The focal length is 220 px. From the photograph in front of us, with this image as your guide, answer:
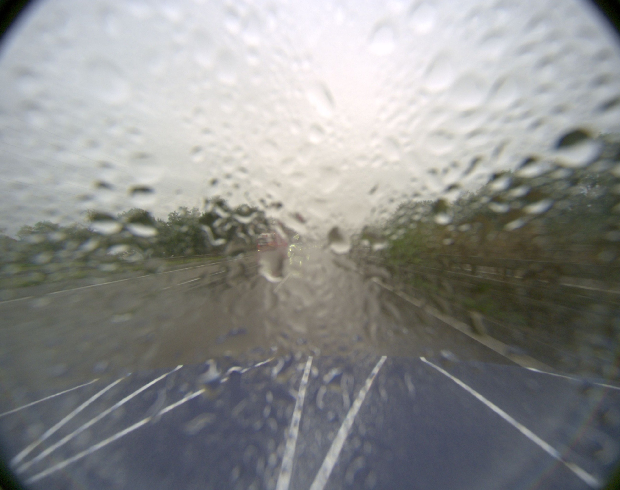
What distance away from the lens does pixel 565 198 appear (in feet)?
87.1

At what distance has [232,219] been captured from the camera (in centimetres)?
6428

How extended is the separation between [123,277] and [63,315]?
361 inches

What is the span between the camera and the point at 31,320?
5322mm

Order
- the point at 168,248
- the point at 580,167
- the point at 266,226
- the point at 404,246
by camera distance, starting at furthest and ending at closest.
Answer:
the point at 266,226
the point at 168,248
the point at 580,167
the point at 404,246

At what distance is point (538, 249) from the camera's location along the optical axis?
416 centimetres

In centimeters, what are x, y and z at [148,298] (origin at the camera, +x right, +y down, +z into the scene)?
(-551, 173, 737)

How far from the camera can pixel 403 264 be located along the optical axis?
8.75 meters

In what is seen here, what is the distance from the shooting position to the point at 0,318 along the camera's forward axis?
563 centimetres

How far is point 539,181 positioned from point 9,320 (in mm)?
45088

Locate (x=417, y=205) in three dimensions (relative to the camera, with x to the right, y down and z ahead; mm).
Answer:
(38187, -15029, 78424)

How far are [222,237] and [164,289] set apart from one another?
46835 millimetres

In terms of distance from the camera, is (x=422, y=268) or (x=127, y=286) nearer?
(x=422, y=268)

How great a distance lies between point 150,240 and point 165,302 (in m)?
39.1

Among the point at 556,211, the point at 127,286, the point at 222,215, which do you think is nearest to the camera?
the point at 127,286

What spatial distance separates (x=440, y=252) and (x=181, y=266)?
67.4 ft

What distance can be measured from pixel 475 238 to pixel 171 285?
11.8m

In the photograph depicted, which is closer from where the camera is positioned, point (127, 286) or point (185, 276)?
point (127, 286)

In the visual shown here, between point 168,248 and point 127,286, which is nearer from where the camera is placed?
point 127,286

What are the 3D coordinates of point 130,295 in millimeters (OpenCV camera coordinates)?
(-6660, 1764, 7996)

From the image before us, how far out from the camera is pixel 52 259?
169ft

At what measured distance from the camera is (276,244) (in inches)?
1532

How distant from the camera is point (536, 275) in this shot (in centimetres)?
358
